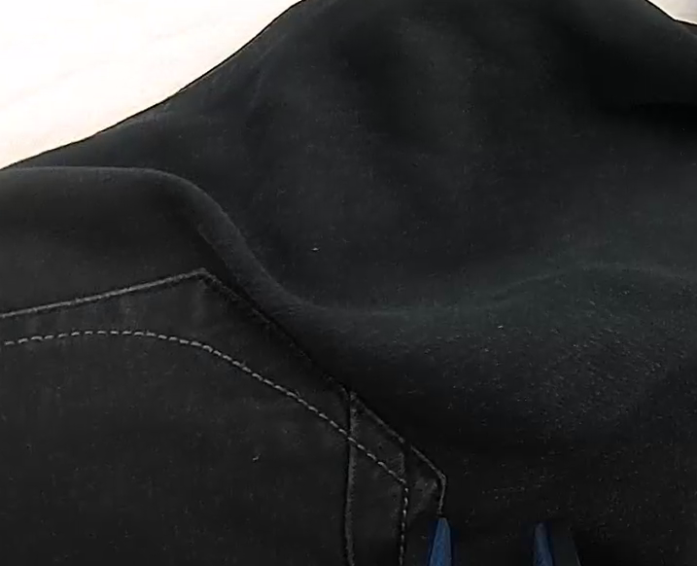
Comparing pixel [250, 533] and pixel [34, 236], the smaller distance from the camera belongs to pixel [250, 533].
Measured from the camera, pixel [448, 74] is 16 centimeters away.
The distance from the camera to pixel [187, 537] is 11 centimeters.
